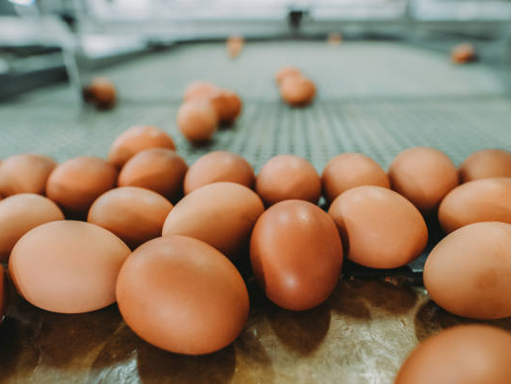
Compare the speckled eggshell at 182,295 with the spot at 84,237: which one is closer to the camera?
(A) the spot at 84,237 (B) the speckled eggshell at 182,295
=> B
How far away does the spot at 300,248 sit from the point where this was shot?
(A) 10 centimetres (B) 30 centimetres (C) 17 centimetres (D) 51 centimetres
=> C
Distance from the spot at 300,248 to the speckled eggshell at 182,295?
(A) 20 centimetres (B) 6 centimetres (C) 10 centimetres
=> B
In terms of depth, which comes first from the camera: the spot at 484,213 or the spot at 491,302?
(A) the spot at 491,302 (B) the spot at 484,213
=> A
